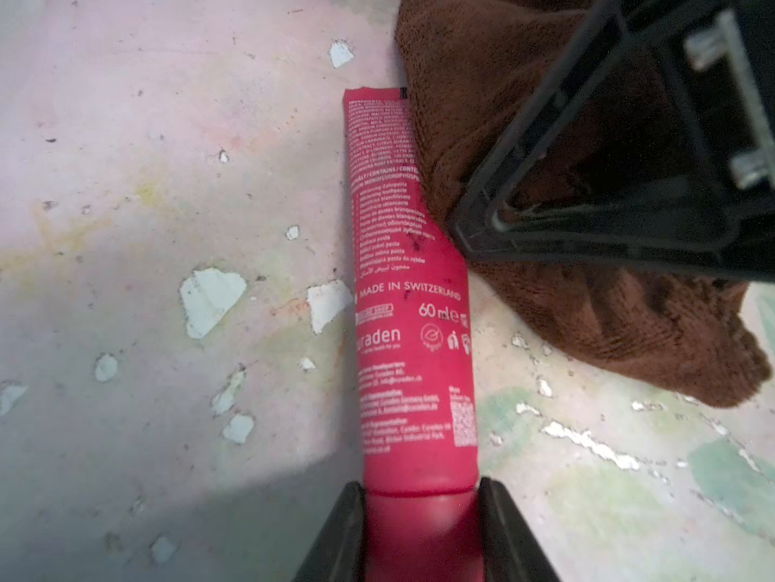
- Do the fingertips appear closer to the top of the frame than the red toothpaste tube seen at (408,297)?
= no
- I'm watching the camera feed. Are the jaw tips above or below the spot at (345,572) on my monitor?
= above
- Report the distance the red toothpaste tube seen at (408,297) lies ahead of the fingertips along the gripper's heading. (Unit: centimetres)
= 2.3
